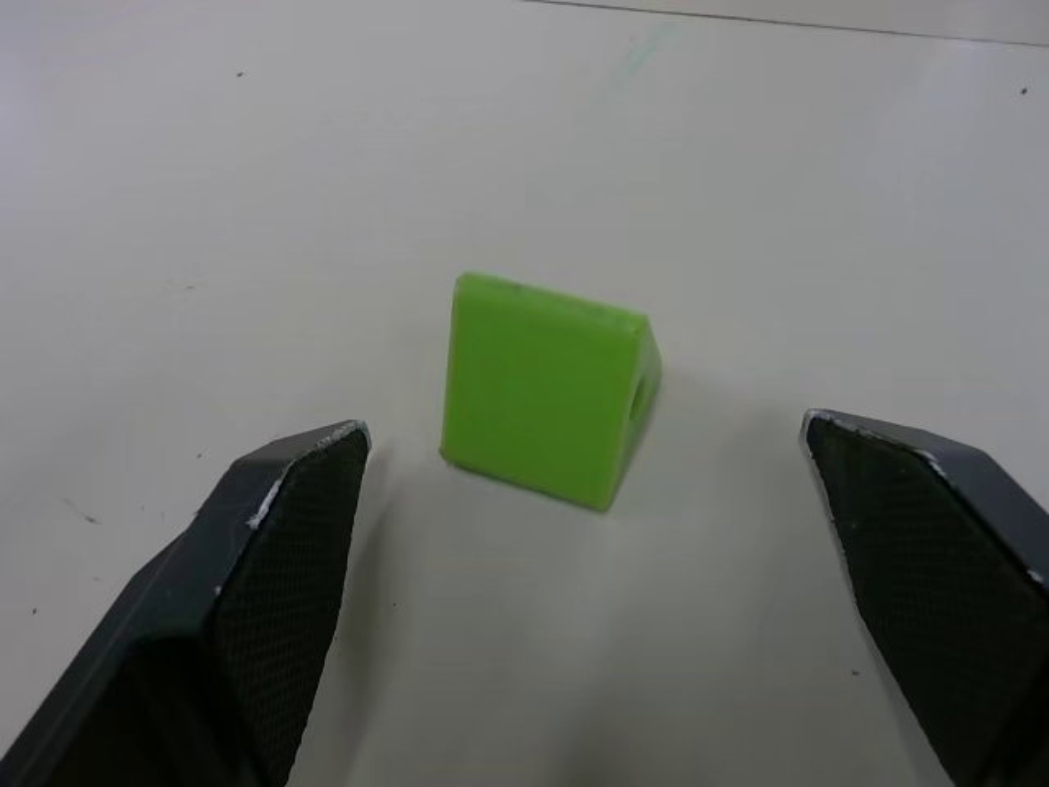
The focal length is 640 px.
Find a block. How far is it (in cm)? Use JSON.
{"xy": [554, 373], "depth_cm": 9.2}
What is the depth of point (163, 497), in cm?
11.0
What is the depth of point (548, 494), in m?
0.102
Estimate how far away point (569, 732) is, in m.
0.080
